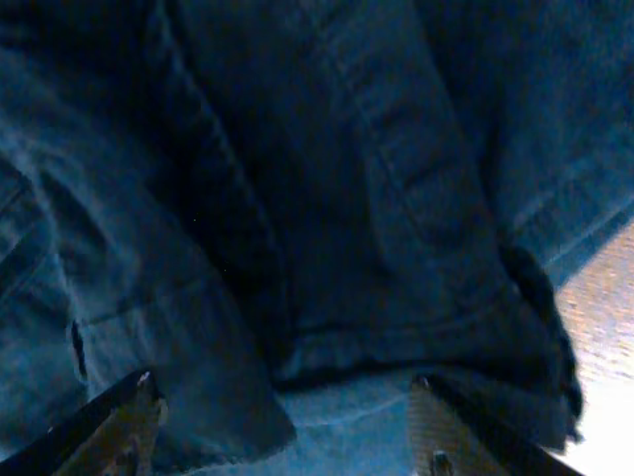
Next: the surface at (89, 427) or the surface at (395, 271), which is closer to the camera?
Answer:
the surface at (89, 427)
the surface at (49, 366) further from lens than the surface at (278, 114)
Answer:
yes
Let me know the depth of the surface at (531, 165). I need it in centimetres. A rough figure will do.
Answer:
11cm
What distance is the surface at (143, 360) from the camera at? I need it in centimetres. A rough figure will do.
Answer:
11cm
